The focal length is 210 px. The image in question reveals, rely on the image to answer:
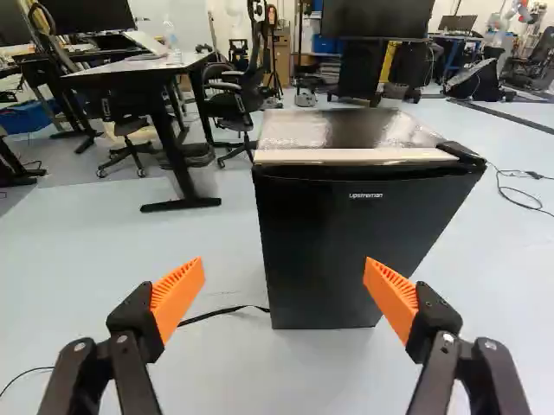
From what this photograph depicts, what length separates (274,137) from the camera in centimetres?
51.2

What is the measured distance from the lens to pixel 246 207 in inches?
58.49

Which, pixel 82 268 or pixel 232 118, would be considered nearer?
pixel 82 268

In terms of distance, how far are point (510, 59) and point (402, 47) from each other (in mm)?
4228

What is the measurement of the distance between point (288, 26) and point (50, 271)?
4.922 m

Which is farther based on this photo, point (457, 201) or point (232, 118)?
point (232, 118)

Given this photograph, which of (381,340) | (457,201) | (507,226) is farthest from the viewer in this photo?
(507,226)

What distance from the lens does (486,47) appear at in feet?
11.394

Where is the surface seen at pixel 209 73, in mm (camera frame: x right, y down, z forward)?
(-852, -1610, 2293)

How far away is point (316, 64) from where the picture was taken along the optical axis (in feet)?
13.549

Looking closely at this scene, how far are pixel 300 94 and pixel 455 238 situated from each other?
366.7cm

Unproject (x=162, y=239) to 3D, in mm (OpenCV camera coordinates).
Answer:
(-741, 137, 1234)

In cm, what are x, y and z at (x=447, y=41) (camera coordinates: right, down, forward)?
(359.7, -392.4, 444.5)

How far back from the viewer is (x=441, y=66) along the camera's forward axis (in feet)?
15.654

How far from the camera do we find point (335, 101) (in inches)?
150.44

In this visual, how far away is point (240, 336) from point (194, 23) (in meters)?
4.301

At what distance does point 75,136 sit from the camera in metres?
2.536

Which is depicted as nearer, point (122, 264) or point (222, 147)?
point (122, 264)

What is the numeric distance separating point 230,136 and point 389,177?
98.02 inches

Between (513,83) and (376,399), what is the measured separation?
26.621 feet

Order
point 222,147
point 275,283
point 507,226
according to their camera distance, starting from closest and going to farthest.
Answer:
1. point 275,283
2. point 507,226
3. point 222,147

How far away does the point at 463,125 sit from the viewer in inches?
118.37

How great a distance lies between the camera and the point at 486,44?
12.248 feet
